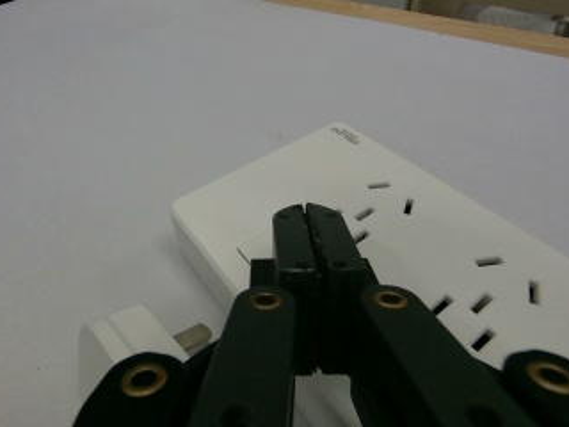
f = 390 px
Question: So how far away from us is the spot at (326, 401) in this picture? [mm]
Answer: 78 millimetres

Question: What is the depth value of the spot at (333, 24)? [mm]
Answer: 317 millimetres

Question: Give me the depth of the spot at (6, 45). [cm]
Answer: 31.2 centimetres

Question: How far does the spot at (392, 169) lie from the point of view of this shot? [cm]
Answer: 14.7 centimetres

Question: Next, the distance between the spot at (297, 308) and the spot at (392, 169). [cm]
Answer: 8.8 centimetres

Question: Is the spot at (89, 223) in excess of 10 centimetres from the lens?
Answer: yes

